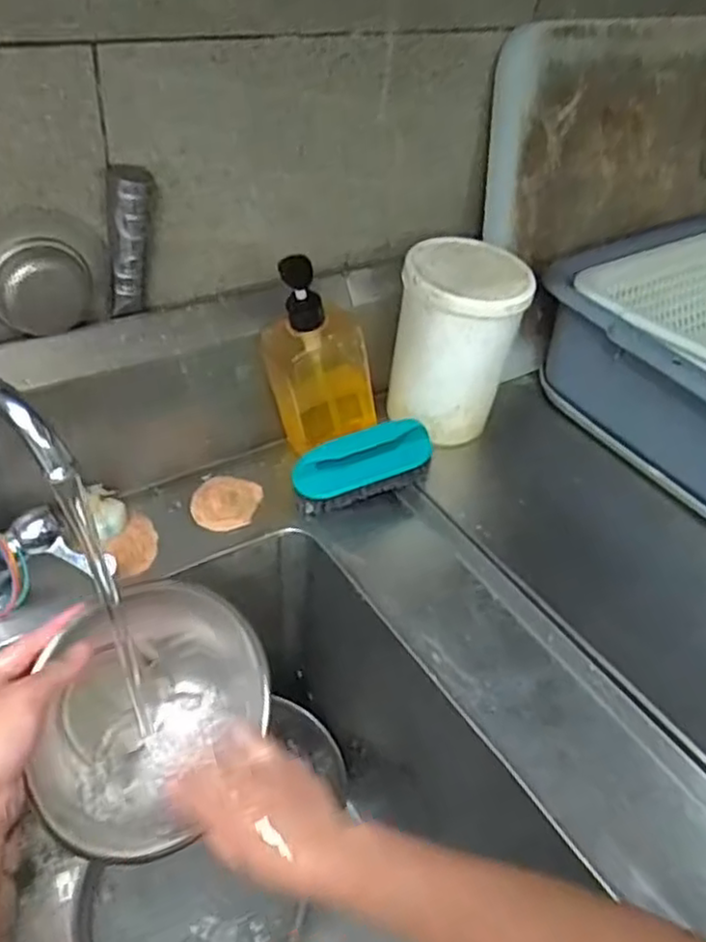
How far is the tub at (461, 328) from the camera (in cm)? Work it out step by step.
Opposite edges: (507, 250), (434, 444)
Real span parallel to the image plane ≈ 20.2 cm
Apparent span = √((507 − 434)² + (444 − 250)²) = 207 px
Focal length ≈ 700 px
Distance = focal length × real span / apparent span = 700 × 20.2 / 207 = 68.3 cm
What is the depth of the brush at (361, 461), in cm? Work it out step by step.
Opposite edges: (293, 490), (430, 439)
Real span parallel to the image plane ≈ 13.6 cm
Apparent span = √((430 − 293)² + (490 − 439)²) = 146 px
Distance = focal length × real span / apparent span = 700 × 13.6 / 146 = 65.2 cm
